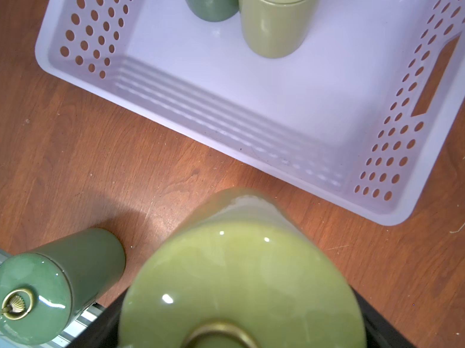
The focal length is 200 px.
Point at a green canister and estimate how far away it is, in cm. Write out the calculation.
Location: (49, 282)
Endpoints: (28, 251), (83, 311)
Apparent size = √((83 − 28)² + (311 − 251)²) = 81 px
True size ≈ 6.9 cm
Distance from the camera = focal length × true size ÷ apparent size = 200 × 6.9 ÷ 81 = 17.0 cm
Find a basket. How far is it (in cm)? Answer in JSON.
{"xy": [324, 116], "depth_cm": 23.2}
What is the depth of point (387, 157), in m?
0.187
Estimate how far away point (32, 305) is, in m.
0.163
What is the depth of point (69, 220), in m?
0.255
